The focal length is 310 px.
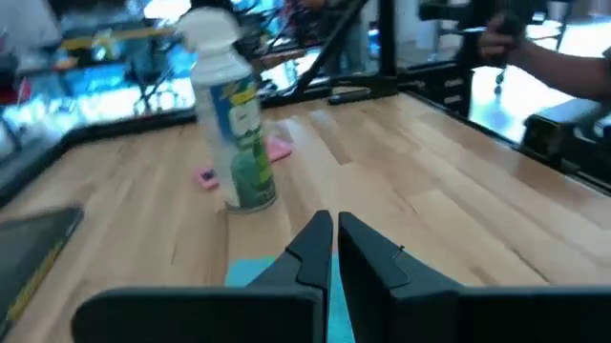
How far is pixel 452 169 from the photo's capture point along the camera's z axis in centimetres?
37.5

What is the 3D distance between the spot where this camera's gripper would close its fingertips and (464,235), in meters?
0.221

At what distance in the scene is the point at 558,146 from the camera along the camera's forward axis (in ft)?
1.150

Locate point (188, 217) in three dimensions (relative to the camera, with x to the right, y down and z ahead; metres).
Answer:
(-0.137, 0.050, 0.354)

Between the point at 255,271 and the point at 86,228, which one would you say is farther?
the point at 86,228

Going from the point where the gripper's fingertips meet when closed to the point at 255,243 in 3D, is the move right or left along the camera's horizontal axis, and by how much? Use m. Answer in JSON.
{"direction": "left", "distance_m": 0.062}

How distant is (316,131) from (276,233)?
0.250m

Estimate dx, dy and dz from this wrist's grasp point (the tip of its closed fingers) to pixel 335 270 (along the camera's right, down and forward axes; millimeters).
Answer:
(-1, 11, -14)

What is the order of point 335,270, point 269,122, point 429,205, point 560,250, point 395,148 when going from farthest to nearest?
point 269,122, point 395,148, point 429,205, point 560,250, point 335,270

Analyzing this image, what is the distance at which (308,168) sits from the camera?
419 mm

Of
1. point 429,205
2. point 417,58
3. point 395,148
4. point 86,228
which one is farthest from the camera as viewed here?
point 417,58

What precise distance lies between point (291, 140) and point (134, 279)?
29.9 centimetres

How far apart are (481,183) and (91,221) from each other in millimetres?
460

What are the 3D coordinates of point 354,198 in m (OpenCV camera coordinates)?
(0.053, 0.028, 0.348)

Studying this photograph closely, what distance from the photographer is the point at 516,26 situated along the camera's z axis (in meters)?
0.460

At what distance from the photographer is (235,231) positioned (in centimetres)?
32.5

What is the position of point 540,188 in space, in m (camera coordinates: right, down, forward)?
(0.247, 0.015, 0.324)

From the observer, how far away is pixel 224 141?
322mm

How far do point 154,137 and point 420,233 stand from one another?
516 millimetres

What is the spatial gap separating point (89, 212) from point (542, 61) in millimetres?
666

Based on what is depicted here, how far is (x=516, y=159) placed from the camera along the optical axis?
0.375m

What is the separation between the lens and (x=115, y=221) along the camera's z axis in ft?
1.196

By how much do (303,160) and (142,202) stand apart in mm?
217

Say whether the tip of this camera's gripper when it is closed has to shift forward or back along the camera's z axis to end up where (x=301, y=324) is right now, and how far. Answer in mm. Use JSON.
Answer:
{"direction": "back", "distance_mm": 75}

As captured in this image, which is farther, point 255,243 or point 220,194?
point 220,194

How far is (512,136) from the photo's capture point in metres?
0.421

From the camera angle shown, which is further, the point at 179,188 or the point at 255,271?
the point at 179,188
